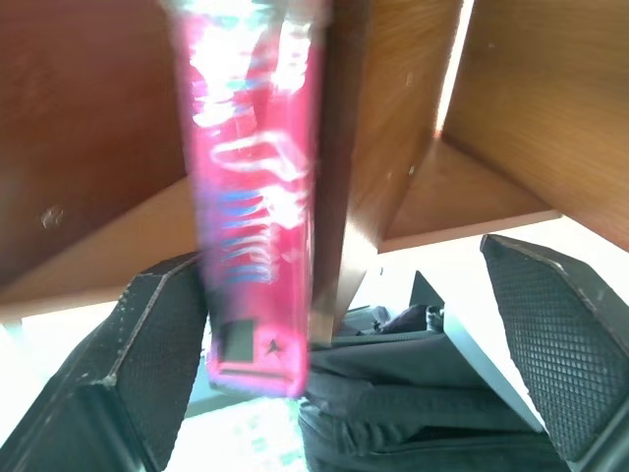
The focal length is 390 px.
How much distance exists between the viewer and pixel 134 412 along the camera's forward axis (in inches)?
2.45

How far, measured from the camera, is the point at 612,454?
0.210ft

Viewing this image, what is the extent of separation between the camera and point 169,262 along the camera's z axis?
0.091 metres

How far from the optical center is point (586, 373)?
0.065 m

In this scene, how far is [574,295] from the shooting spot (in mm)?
67

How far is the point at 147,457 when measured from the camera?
6.7cm

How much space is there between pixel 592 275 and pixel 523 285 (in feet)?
0.047

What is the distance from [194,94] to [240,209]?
22mm

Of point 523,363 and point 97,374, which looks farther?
point 523,363

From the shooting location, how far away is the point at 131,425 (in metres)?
0.063

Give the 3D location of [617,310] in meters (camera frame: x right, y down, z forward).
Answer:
(0.051, 0.012, 0.065)

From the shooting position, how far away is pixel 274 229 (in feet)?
0.247

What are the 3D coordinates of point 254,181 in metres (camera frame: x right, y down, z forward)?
(-0.011, -0.010, 0.071)

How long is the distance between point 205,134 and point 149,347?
0.039 meters

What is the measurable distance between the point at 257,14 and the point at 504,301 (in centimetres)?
8.2

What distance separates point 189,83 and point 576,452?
95 mm

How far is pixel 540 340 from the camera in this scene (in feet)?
0.255

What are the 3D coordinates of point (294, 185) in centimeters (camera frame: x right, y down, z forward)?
(-0.4, -1.0, 7.2)

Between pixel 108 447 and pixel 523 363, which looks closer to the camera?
pixel 108 447

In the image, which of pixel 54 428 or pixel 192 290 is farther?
pixel 192 290

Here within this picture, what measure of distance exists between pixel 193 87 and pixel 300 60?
0.019 m
